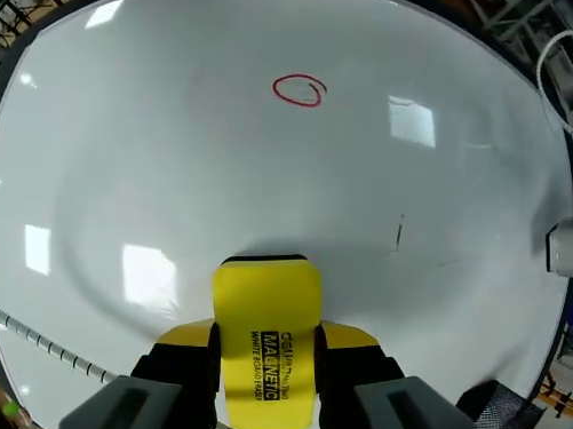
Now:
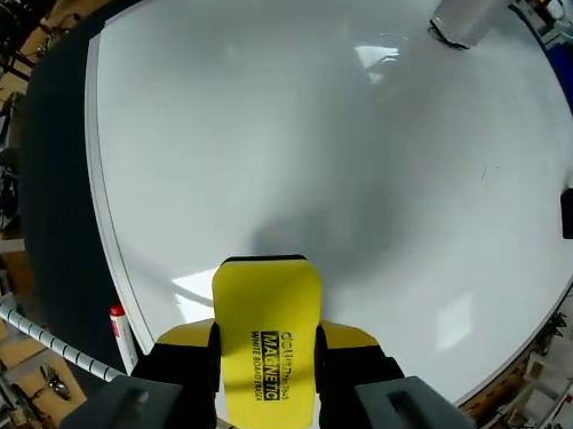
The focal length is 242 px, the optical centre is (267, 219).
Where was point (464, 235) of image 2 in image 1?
hidden
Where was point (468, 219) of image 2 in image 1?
hidden
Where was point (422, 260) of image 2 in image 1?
[96, 361]
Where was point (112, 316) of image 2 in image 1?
out of view
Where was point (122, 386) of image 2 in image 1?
on the gripper
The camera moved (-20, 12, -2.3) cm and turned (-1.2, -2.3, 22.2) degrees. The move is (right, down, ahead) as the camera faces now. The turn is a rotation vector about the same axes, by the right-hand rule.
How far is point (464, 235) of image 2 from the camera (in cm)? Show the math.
Match in image 1: hidden, so can't triangulate
Estimated depth: about 15.8 cm
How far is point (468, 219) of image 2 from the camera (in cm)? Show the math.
Match in image 1: hidden, so can't triangulate
Estimated depth: about 15.8 cm
